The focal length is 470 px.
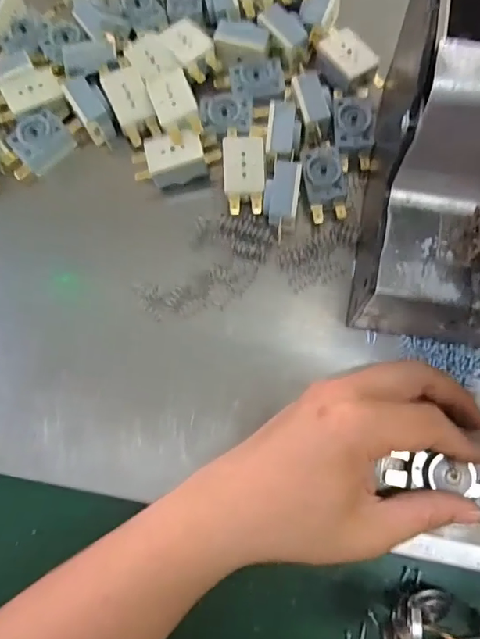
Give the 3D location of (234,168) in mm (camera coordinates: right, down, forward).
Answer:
(-3, -98, 306)

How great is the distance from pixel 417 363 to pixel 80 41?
0.320m

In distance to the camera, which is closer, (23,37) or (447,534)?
(447,534)

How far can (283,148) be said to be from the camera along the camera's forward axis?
30.6cm

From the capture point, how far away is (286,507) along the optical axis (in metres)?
0.213

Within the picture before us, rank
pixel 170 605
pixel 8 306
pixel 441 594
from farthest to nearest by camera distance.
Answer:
1. pixel 8 306
2. pixel 441 594
3. pixel 170 605

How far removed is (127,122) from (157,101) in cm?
2.9

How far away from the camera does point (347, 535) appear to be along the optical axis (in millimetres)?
211

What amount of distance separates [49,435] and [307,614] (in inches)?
7.57

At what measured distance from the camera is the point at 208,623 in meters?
0.284

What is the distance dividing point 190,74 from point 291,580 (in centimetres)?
34.2

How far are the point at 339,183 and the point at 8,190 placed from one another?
234 mm

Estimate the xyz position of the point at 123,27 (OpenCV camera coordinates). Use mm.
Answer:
(-83, -211, 345)

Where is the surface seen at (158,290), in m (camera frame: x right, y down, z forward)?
(-0.052, -0.018, 0.299)

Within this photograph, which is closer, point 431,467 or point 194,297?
point 431,467

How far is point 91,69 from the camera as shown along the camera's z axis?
1.097ft

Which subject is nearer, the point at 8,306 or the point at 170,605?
the point at 170,605

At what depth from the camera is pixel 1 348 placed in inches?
12.44

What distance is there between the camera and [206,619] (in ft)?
0.933

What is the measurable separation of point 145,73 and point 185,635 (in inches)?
14.48

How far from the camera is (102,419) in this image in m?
0.299

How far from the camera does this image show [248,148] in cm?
30.8

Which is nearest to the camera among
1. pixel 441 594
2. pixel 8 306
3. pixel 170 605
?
pixel 170 605
